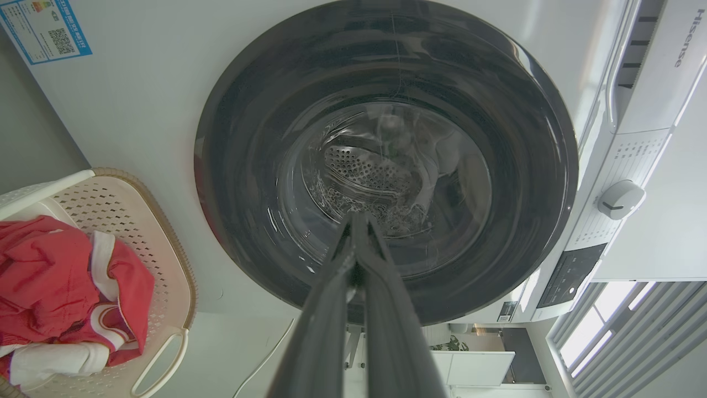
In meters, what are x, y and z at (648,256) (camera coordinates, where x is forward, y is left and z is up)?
(0.421, -0.481, -0.073)

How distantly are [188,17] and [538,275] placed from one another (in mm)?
580

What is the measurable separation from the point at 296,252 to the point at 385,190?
17.5 cm

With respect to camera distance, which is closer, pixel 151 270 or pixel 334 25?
pixel 334 25

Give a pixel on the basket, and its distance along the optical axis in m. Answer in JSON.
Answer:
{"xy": [160, 237], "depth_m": 0.417}

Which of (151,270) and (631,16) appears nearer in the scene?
(631,16)

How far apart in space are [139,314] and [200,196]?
0.220 metres

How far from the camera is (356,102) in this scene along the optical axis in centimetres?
31.8

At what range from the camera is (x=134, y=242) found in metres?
0.416

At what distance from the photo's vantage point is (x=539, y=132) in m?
0.279

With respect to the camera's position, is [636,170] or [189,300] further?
[189,300]

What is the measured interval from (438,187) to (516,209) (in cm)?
10.4

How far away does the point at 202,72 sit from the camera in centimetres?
30.6

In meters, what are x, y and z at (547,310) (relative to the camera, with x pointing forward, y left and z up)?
(0.494, -0.358, -0.184)

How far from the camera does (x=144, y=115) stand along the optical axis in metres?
0.348

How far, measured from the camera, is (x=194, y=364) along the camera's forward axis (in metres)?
0.685

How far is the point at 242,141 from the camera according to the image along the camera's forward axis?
0.329 m

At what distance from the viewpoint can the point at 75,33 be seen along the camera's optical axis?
29.8cm
